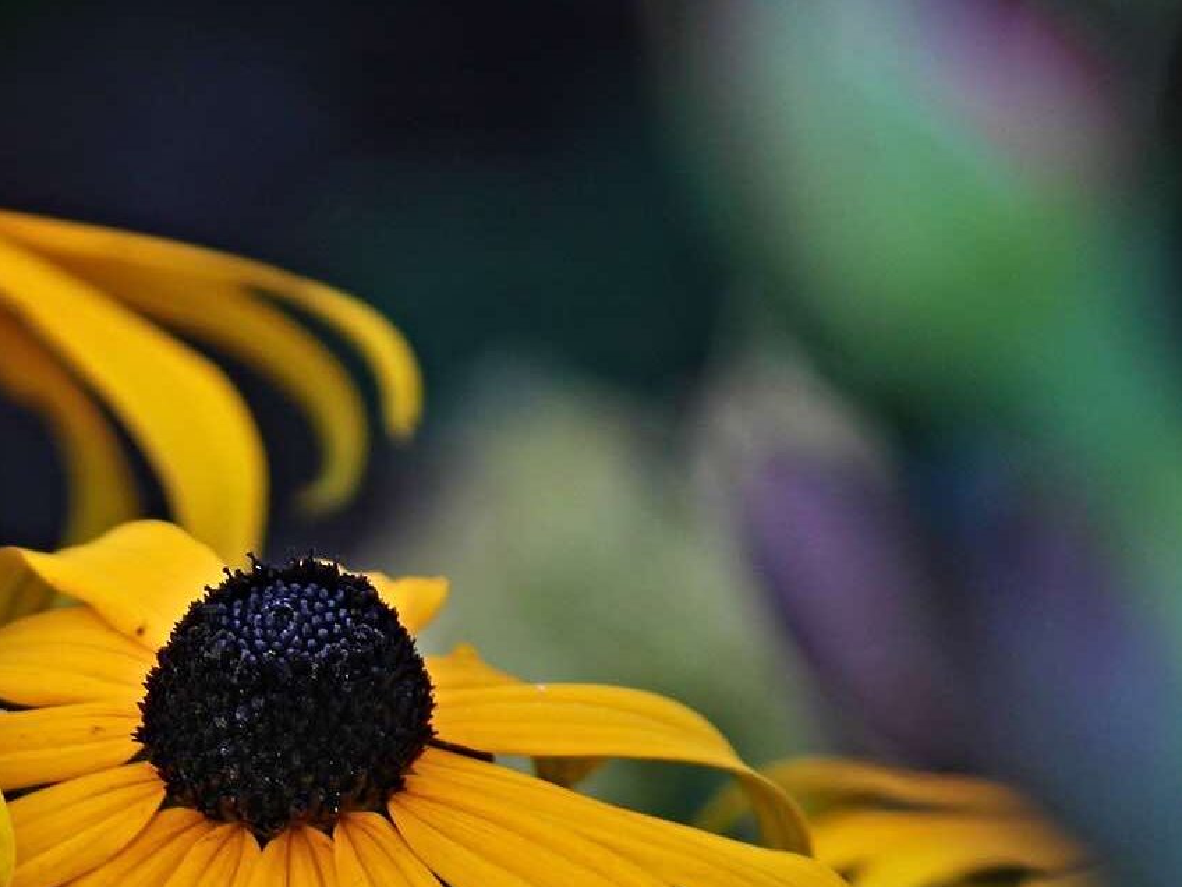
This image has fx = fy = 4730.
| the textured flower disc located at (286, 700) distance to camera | 10 inches |
